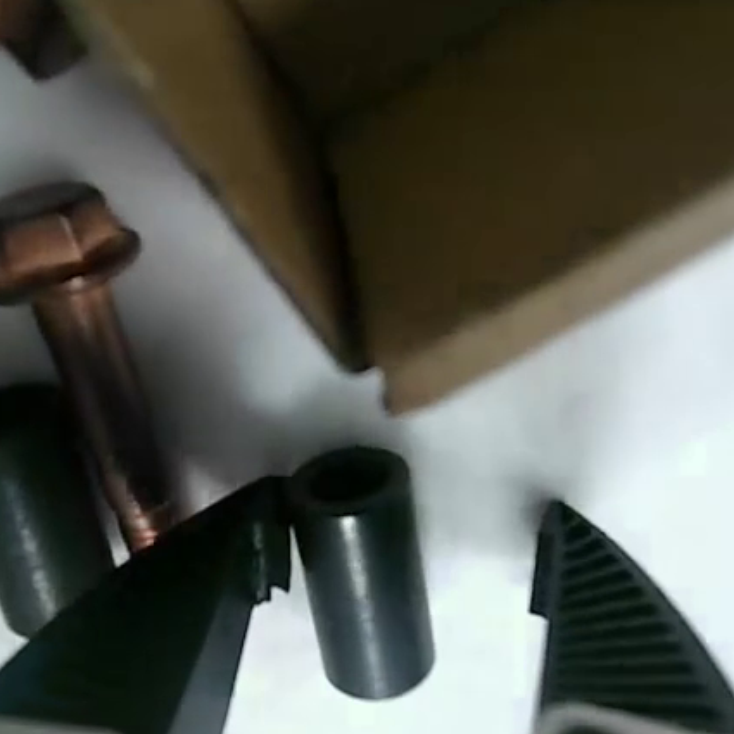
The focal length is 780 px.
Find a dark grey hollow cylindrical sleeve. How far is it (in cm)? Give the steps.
Position in the image: (363, 575)
Endpoints: (343, 449), (382, 698)
Span in pixels = sqrt((382 - 343)^2 + (698 - 449)^2) = 252 px
Actual span: about 4.3 cm
Distance from the camera = focal length * actual span / span in pixels = 780 * 4.3 / 252 = 13.3 cm
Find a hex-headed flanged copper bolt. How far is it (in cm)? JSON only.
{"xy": [87, 351], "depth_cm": 11.0}
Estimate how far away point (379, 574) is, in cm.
12.4
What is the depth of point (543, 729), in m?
0.08
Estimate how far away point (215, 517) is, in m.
0.12
